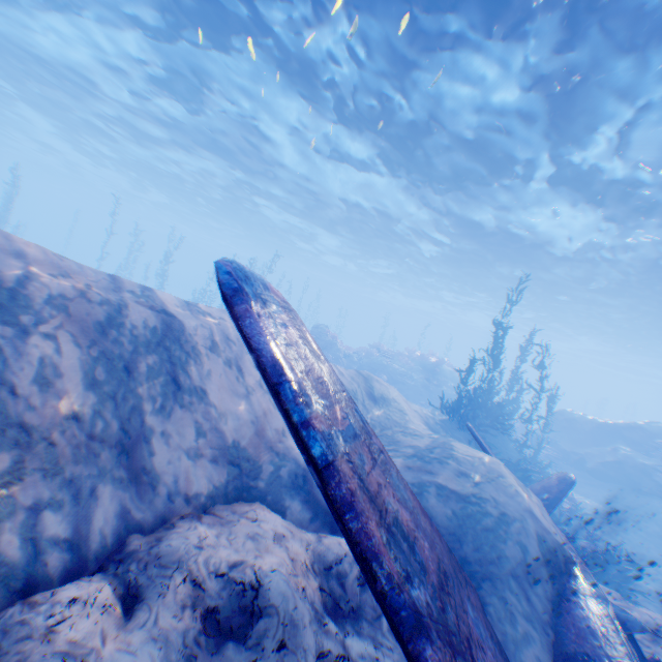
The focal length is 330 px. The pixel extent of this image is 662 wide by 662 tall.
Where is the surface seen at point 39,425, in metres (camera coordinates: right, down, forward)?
(-2.85, 0.93, 3.24)

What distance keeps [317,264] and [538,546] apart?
50557 mm

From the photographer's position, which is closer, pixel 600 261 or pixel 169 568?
pixel 169 568

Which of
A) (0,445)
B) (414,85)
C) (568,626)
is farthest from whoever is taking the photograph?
(414,85)

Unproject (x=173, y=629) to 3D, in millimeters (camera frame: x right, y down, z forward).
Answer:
(-1221, 2310, 2562)

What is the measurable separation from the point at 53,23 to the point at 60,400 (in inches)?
852

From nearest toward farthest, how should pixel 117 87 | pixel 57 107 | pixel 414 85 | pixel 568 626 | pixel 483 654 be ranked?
pixel 483 654, pixel 568 626, pixel 414 85, pixel 117 87, pixel 57 107

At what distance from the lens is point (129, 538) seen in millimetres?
3389

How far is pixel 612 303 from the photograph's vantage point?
25.8 meters

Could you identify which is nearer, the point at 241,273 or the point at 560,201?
the point at 241,273

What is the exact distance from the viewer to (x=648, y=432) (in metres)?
18.1

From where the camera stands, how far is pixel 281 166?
22.0m

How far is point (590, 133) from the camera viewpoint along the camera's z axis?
36.7 ft

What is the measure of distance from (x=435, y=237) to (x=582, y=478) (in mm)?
17525

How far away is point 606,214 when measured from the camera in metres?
15.1

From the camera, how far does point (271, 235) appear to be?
1732 inches

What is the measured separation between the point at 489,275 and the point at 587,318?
11380mm

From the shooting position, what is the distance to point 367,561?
2.50 metres

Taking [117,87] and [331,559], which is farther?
[117,87]

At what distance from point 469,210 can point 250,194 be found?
19671 mm

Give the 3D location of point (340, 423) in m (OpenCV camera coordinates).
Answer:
(0.11, 0.99, 3.54)

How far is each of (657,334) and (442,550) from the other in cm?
3748

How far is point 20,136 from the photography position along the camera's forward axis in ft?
125
